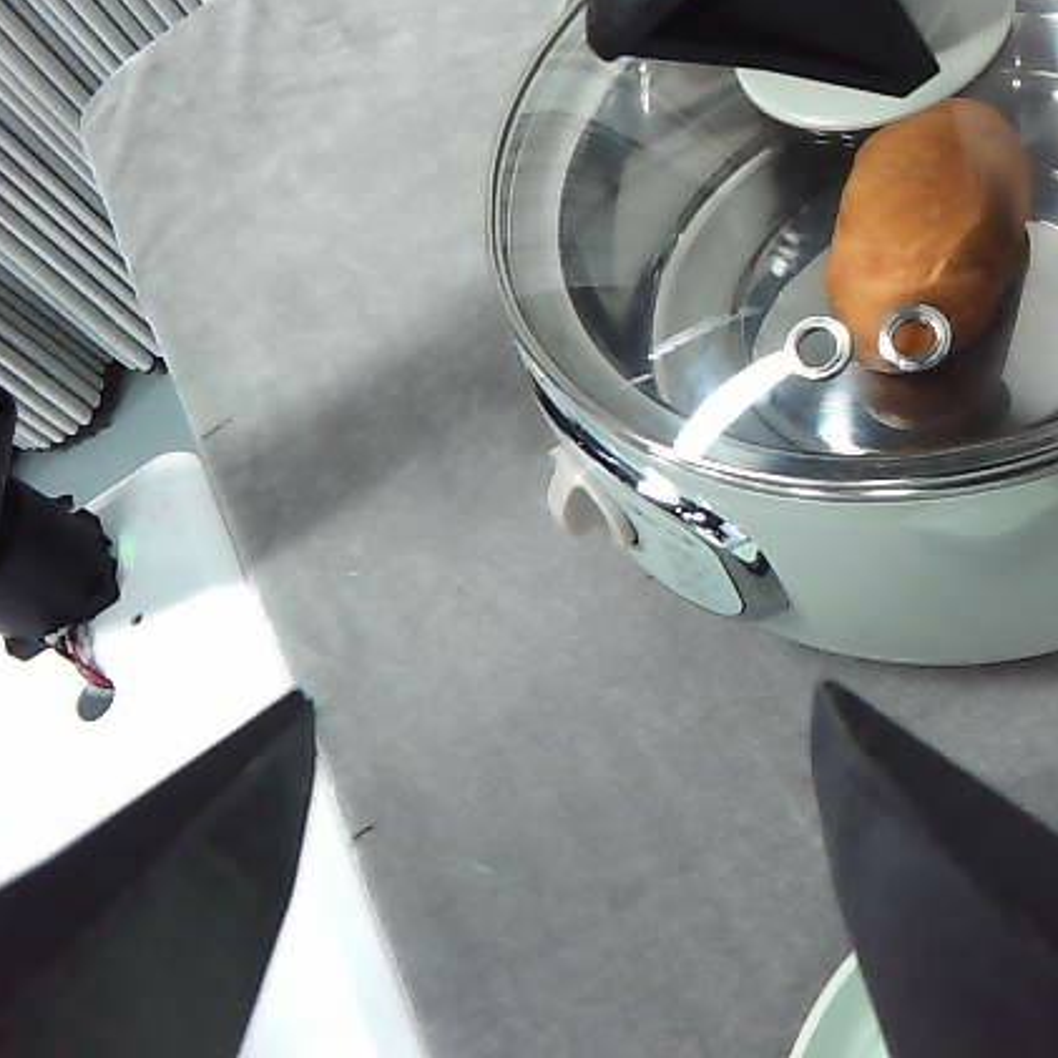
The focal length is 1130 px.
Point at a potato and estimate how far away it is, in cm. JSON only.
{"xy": [936, 189], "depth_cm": 33.9}
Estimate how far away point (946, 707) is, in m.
0.368
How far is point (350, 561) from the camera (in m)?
0.485
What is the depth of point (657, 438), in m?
0.300
